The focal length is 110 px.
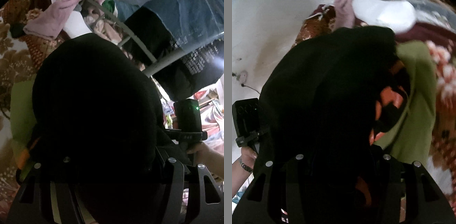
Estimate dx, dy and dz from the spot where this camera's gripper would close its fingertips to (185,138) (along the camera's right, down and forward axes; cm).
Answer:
(17.0, 2.9, 8.0)

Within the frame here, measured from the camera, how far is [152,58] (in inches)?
18.55

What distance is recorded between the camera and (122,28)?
16.60 inches

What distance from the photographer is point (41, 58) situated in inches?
10.06

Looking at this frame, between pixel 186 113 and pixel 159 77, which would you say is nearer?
pixel 186 113

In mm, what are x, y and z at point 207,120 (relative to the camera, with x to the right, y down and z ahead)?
(2281, 195, 1768)

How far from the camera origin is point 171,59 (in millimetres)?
429

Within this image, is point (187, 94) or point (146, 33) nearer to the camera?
point (146, 33)

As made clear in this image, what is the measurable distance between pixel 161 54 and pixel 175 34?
15.0cm

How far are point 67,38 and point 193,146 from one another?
59.1cm

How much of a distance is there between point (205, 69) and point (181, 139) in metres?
0.518

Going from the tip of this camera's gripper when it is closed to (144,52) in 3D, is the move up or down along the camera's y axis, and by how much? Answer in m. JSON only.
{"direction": "up", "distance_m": 0.351}

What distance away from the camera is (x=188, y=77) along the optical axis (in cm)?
47.1

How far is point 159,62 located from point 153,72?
0.068m

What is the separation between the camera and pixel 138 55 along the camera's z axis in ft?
1.704

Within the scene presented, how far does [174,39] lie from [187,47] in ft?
0.284

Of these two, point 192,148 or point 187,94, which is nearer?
point 192,148

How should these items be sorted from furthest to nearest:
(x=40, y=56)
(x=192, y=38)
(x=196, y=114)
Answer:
(x=192, y=38), (x=40, y=56), (x=196, y=114)

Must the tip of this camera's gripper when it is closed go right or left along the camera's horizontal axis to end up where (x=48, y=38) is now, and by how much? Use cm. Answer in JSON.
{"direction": "left", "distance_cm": 26.7}

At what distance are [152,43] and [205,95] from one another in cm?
374.8

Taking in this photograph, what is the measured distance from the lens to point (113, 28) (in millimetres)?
434

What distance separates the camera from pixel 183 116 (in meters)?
0.251

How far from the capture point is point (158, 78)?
2.083ft

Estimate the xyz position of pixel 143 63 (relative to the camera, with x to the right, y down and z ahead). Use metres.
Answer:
(0.177, -0.282, 0.549)

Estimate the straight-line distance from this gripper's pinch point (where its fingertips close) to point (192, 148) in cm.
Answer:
24.5

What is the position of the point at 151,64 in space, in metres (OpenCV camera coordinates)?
(0.209, -0.258, 0.498)

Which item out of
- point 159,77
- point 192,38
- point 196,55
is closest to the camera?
point 192,38
